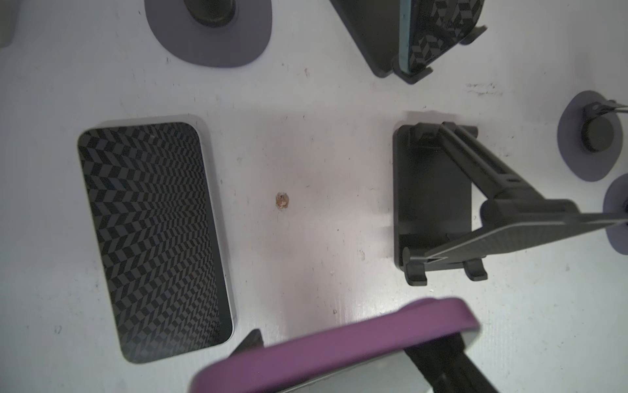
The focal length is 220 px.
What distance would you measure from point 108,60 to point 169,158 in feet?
0.239

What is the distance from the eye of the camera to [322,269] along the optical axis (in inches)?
7.04

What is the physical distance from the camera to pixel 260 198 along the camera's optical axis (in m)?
0.169

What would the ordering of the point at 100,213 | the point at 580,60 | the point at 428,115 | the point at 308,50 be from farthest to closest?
the point at 580,60
the point at 428,115
the point at 308,50
the point at 100,213

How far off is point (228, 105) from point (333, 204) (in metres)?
0.106

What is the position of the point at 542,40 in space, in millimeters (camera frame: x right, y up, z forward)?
(205, 165, 221)

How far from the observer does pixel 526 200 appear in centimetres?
10.7

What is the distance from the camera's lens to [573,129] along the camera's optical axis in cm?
22.9

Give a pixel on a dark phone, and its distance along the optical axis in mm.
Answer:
(152,238), 149 mm

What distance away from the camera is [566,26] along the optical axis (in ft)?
0.742

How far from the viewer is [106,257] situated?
14.5 cm

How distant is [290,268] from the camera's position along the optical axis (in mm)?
174

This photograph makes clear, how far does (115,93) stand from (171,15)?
0.208 ft

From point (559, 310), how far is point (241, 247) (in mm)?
319

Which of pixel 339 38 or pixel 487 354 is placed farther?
pixel 487 354

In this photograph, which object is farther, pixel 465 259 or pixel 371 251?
pixel 371 251

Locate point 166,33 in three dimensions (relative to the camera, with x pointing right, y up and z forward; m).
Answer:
(-0.119, 0.118, 0.153)

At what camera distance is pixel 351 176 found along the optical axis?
0.601 feet
